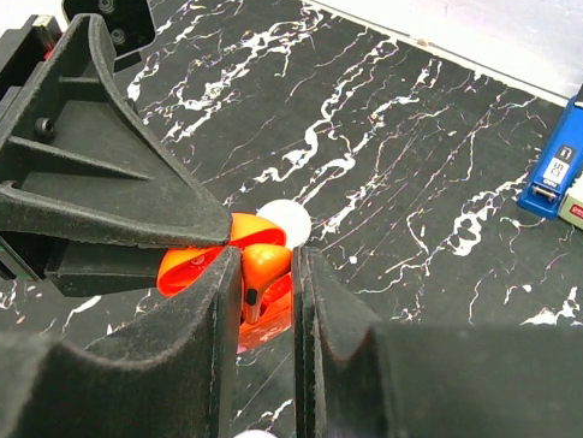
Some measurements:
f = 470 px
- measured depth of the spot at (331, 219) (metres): 0.419
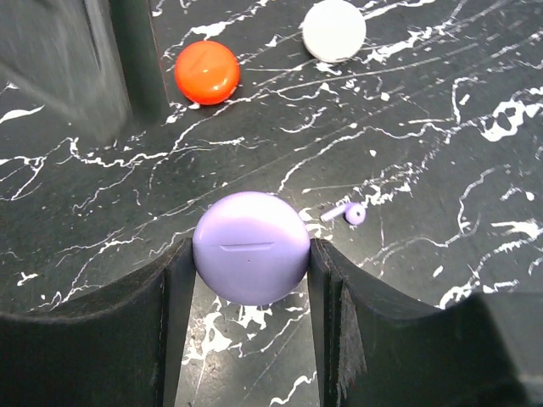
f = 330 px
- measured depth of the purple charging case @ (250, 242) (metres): 0.129
